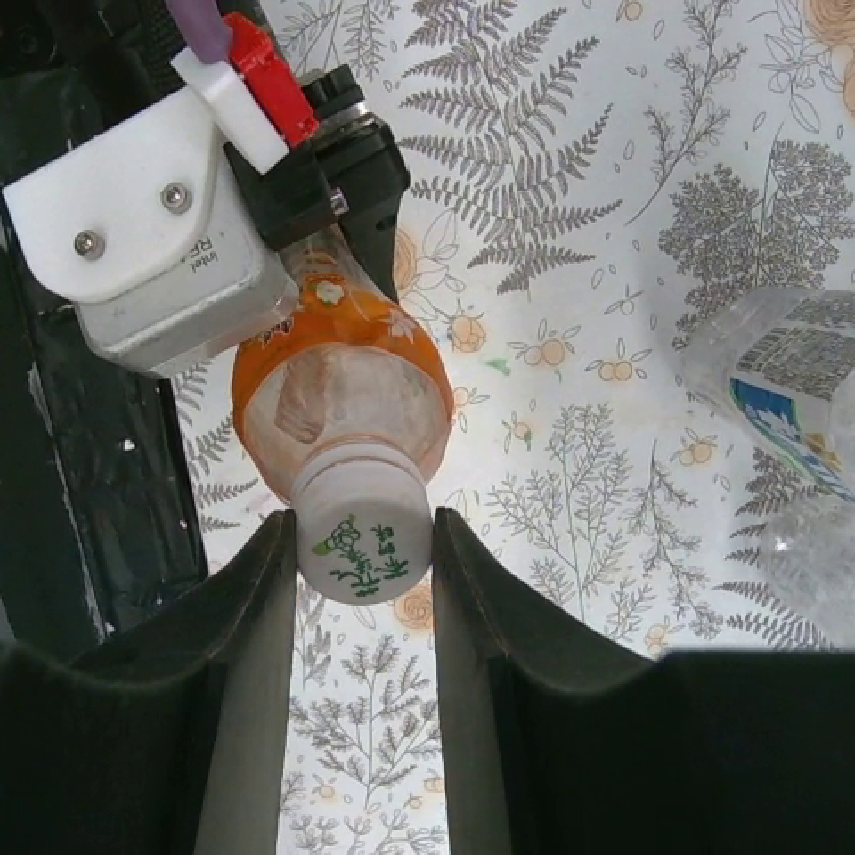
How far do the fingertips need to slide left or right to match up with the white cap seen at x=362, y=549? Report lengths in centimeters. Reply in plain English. 0.1 cm to the left, roughly.
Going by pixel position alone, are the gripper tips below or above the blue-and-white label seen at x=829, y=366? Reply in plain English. The gripper tips appear below the blue-and-white label seen at x=829, y=366 in the photo.
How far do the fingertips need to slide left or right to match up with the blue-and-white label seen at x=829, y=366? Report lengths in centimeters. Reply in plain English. 14.8 cm to the right, roughly.
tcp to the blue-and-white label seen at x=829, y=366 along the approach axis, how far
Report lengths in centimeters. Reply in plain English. 8.1 cm from the fingertips.
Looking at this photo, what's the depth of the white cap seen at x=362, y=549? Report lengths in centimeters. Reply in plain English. 14.3 cm from the camera.
